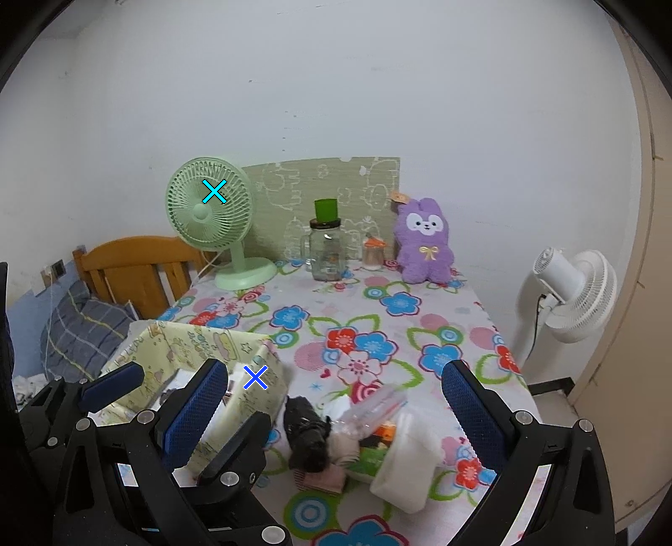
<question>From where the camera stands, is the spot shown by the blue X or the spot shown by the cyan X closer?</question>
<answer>The spot shown by the blue X</answer>
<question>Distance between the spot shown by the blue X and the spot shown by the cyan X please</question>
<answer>Approximately 39.0 centimetres</answer>
